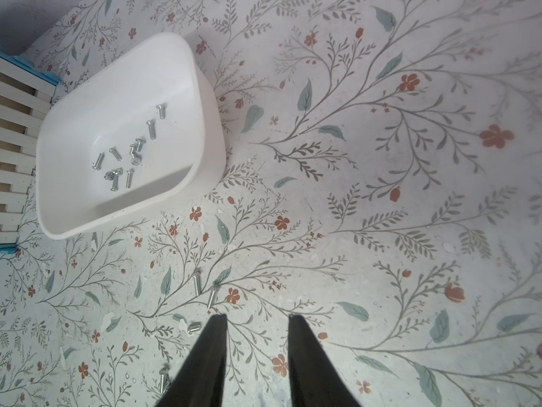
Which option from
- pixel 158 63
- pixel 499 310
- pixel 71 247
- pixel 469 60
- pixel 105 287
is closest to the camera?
pixel 499 310

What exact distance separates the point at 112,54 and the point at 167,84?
0.166 metres

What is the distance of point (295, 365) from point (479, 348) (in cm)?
17.9

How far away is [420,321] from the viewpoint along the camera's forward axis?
0.619 ft

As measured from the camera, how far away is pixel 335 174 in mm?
220

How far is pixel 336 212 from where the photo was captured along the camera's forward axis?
21.6 cm

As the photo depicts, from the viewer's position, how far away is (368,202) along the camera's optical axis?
0.209m

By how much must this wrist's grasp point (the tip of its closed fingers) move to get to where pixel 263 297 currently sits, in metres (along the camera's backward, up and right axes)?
(-0.133, -0.039, -0.002)

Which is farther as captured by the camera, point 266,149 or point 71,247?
point 71,247

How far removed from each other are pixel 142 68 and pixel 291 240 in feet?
0.806

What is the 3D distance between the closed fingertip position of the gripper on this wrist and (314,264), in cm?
13.0

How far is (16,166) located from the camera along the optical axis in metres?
0.363

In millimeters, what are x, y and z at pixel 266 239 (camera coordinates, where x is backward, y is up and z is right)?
(-234, -35, -6)

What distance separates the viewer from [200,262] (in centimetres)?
25.6

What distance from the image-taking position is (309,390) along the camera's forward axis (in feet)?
0.213

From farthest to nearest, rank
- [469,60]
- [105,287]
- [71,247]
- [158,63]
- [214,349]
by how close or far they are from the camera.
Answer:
[71,247]
[105,287]
[158,63]
[469,60]
[214,349]

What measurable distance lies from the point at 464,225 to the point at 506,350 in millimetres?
83

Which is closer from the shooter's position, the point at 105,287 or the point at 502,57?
the point at 502,57

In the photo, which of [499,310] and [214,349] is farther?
[499,310]

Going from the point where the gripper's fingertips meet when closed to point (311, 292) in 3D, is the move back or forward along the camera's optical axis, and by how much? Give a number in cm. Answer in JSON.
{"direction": "forward", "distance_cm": 12.0}

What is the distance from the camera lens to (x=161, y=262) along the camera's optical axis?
272 mm

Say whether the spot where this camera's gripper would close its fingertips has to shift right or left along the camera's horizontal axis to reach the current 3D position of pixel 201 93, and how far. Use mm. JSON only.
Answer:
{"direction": "left", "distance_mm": 58}

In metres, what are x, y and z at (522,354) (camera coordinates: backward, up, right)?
(-0.170, -0.096, 0.172)

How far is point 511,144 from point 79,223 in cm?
45.3

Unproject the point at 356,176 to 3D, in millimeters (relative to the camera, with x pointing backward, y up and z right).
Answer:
(-214, 24, 77)

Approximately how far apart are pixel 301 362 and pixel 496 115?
0.229 metres

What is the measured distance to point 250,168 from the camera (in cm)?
24.8
